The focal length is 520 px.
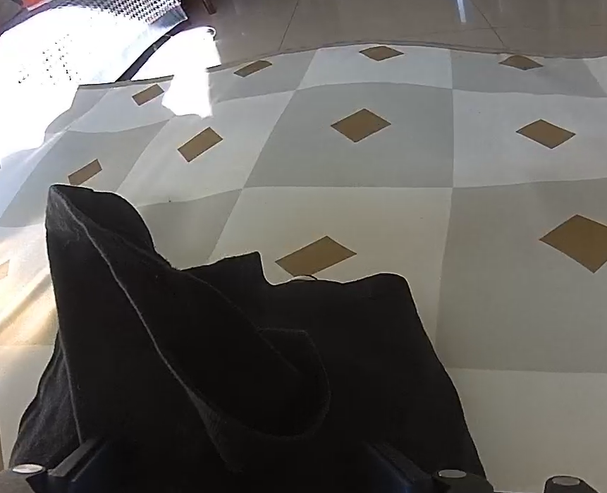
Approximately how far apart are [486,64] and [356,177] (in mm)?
287

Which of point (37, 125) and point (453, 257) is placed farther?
point (37, 125)

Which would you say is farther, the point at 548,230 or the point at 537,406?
the point at 548,230

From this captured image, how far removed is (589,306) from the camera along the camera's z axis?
24.2 cm

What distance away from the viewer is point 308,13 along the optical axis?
1.854m

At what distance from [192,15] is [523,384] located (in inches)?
85.99

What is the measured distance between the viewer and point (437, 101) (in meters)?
0.505

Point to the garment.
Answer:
[233,340]

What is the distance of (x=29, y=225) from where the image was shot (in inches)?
21.58

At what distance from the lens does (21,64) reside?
3.610 feet

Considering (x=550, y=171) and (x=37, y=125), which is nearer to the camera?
(x=550, y=171)

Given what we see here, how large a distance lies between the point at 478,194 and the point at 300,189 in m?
0.140

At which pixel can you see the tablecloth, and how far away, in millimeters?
(586, 326), 235 millimeters

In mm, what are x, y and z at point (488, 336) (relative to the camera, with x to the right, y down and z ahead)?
(92, 42, 246)

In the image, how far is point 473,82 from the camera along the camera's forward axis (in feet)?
1.759

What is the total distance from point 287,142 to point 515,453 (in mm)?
356

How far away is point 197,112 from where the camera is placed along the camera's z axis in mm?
614

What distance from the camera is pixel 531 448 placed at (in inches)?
7.79

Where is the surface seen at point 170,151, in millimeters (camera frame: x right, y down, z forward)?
(-143, -107, 558)
